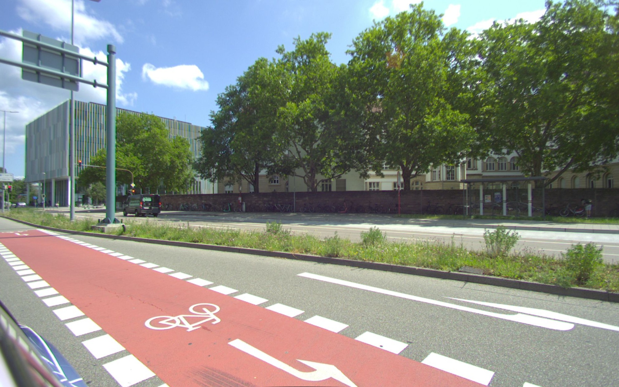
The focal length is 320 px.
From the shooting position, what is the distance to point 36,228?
16.6 meters

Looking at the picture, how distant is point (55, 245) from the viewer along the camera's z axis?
10250 millimetres

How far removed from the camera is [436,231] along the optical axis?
16.6 meters

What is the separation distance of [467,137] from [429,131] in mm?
2480

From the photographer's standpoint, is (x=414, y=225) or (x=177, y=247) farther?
(x=414, y=225)

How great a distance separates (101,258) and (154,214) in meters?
26.4

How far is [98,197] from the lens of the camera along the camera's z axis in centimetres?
7589

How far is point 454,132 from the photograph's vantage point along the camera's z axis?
72.7 ft

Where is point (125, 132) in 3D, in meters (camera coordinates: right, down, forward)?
(-30.65, -9.95, 55.00)

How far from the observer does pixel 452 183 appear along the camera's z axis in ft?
179

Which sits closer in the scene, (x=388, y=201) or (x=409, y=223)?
(x=409, y=223)

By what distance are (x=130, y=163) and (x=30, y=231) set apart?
34.6 meters

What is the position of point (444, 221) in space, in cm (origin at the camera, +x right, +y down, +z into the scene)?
(899, 180, 2066)

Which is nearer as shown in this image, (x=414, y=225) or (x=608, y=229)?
(x=608, y=229)

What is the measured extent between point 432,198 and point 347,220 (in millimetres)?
10400

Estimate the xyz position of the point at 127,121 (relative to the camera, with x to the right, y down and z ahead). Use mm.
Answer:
(-28371, -11058, 51447)

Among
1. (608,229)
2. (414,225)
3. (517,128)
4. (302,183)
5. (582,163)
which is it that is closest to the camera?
(608,229)

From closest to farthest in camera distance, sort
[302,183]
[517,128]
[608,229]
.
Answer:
[608,229] < [517,128] < [302,183]

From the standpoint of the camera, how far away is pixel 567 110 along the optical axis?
71.0 feet

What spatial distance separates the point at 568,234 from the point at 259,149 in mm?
25556

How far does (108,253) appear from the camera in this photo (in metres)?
8.60

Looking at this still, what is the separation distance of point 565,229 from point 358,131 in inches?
592

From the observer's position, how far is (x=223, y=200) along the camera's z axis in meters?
40.7
